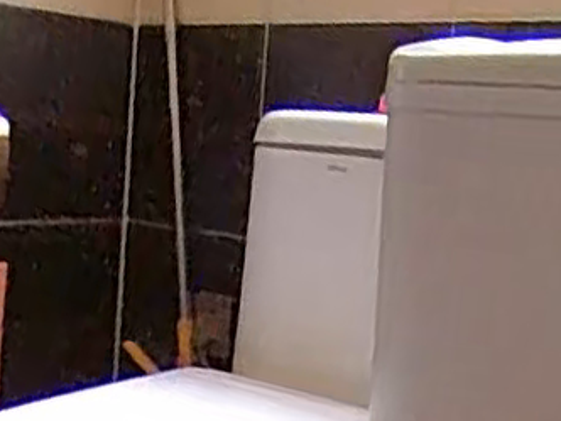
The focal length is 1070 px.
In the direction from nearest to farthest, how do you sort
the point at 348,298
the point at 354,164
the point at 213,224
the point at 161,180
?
the point at 354,164 → the point at 348,298 → the point at 213,224 → the point at 161,180

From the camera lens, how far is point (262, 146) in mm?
1340

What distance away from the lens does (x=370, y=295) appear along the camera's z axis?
1.385 metres

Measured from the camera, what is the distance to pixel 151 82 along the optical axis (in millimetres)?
1764

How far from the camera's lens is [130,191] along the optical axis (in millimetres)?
1831

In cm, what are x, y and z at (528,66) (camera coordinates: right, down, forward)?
(17.1, -9.9, 73.0)

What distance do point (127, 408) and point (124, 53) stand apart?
0.806m

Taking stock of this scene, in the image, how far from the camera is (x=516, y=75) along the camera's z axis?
74.6 cm

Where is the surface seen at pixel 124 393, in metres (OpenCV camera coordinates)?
(-0.169, 0.198, 1.187)

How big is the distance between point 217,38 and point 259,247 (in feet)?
1.091

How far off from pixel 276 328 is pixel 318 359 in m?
0.076

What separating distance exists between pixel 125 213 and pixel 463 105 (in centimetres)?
108.1

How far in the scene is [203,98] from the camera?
1.584 m

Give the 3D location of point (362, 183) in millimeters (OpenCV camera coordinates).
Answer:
(93, -31, 1222)

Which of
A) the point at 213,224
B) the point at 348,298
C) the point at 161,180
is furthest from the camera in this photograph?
the point at 161,180

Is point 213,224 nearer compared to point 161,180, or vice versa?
point 213,224

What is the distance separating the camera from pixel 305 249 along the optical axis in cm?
140.8

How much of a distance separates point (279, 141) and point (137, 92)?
574 millimetres

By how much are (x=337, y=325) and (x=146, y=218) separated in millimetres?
471

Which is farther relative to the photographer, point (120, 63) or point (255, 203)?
point (120, 63)

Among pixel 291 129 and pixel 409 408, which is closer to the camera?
pixel 291 129

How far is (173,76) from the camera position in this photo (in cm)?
169.3

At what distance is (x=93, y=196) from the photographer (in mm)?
1860
